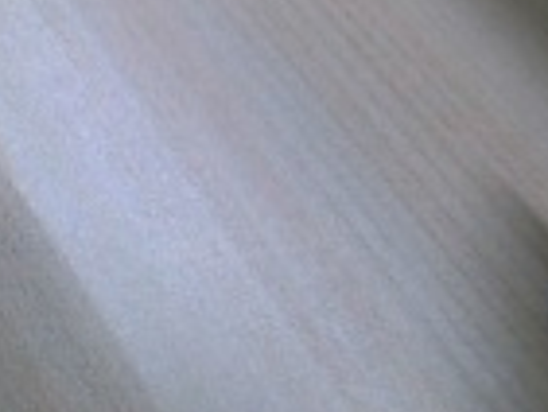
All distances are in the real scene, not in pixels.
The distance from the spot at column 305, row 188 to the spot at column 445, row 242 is 1.8 cm.
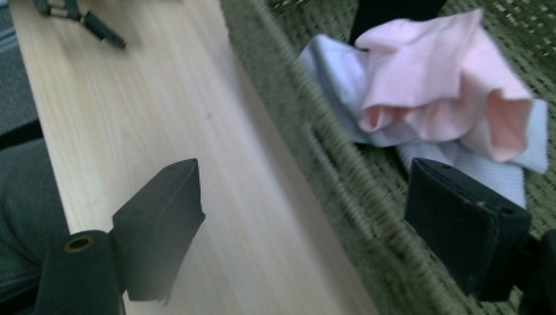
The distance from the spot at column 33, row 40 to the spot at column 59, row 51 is 3.6 cm.
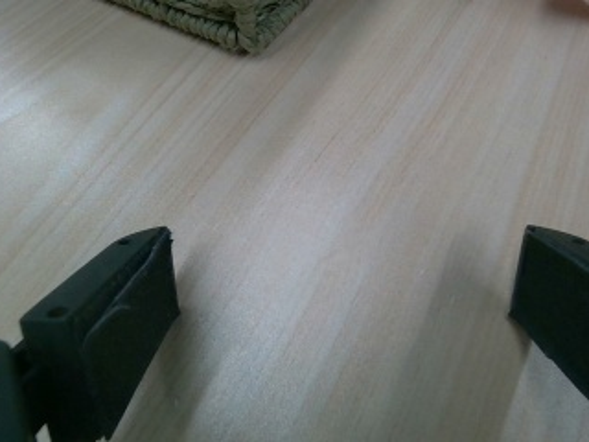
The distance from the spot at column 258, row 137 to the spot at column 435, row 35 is 8.1 cm.
